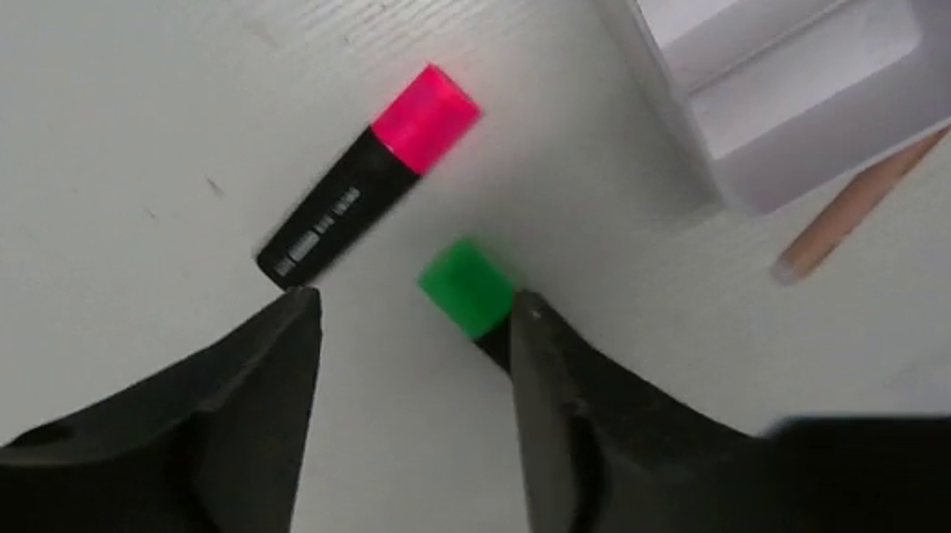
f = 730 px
* **width (the green cap at pixel (462, 282)):** 1.4in
* **range to the green cap at pixel (462, 282):** 10.8in
